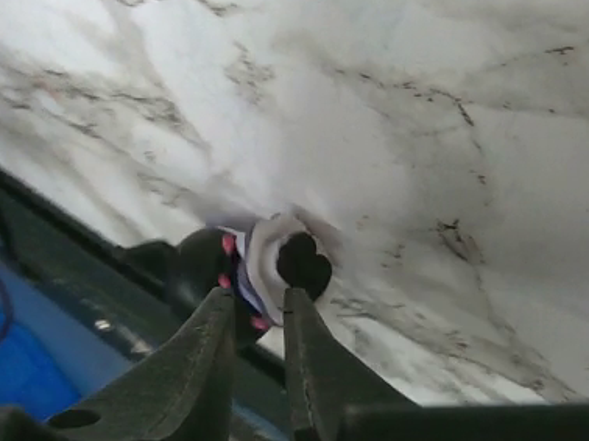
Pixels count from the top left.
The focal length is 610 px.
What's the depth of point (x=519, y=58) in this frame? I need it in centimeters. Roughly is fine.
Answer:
The depth is 10 cm.
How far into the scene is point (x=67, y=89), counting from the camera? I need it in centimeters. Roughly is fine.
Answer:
About 21 cm.
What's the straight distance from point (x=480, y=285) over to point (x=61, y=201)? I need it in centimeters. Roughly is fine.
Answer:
Roughly 22 cm in a straight line.
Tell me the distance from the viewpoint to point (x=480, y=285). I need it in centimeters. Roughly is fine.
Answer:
The depth is 15 cm.
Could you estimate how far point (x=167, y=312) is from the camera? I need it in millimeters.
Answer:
Roughly 312 mm.
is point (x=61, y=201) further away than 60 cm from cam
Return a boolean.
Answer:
False
